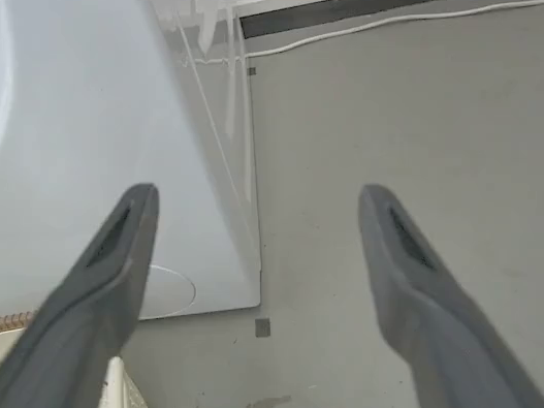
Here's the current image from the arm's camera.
point (136, 240) depth estimate - 9.3 cm
real distance point (363, 90) to point (230, 104) - 29.4 cm
point (233, 117) camera depth - 52.7 cm
point (69, 236) depth (from camera) - 41.1 cm
camera depth of point (230, 104) - 52.8 cm
point (52, 31) range from camera - 26.5 cm
depth reading for point (363, 90) - 75.1 cm
